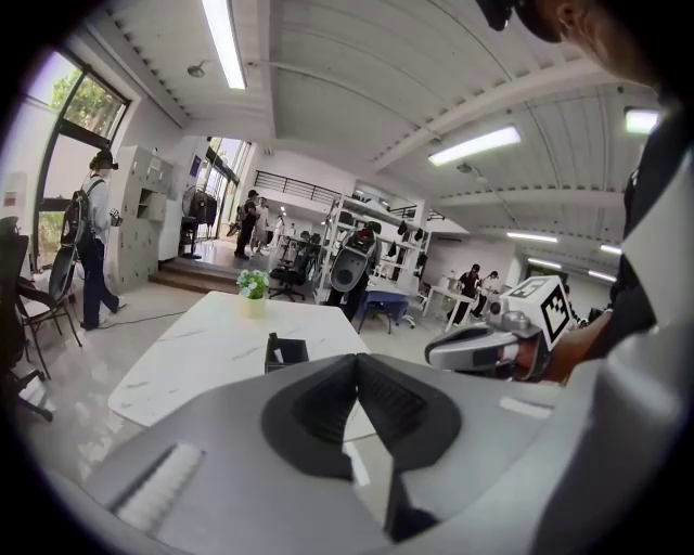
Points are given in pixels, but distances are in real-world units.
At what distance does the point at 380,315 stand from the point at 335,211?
2.073m

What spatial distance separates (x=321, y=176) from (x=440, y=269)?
222.58 inches

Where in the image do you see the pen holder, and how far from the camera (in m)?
(285, 353), 0.351 m

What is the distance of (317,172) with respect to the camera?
5.344 metres

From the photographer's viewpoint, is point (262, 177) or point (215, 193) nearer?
point (215, 193)

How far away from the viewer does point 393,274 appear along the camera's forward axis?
560.4 cm

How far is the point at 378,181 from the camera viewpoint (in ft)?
10.085

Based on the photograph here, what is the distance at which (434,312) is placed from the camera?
13.537ft

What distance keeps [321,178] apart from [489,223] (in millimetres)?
5743

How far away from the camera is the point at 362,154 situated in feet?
8.861

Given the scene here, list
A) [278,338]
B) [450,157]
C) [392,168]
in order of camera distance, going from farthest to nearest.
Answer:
[392,168] → [450,157] → [278,338]

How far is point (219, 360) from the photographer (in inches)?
13.28

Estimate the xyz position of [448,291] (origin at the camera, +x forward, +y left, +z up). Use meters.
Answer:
(3.127, -2.084, -0.317)

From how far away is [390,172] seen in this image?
3.064 m

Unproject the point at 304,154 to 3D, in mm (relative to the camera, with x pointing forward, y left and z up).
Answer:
(2621, 850, 2305)

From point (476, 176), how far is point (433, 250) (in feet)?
14.586

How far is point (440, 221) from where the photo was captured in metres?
5.295

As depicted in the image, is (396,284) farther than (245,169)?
No
